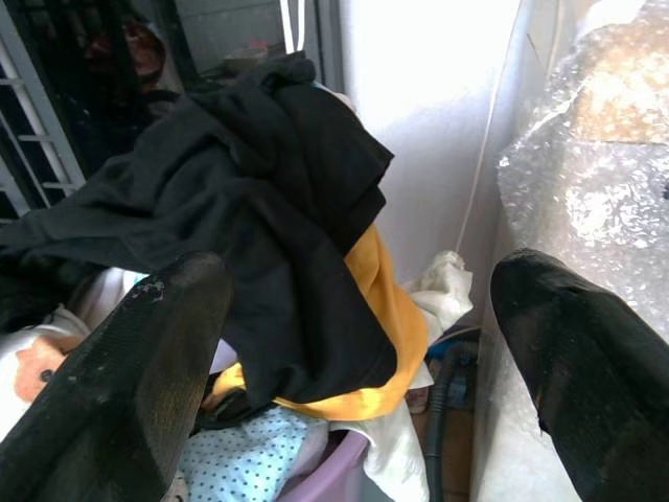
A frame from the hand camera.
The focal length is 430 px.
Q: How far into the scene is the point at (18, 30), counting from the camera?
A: around 92.1 centimeters
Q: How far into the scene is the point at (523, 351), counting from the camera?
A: around 8.9 centimeters
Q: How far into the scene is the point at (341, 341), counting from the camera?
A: around 28.9 centimeters
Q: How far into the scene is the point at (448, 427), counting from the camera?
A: around 89.7 centimeters
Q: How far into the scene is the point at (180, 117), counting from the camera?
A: around 30.2 centimeters
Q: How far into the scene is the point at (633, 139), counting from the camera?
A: around 28.5 centimeters
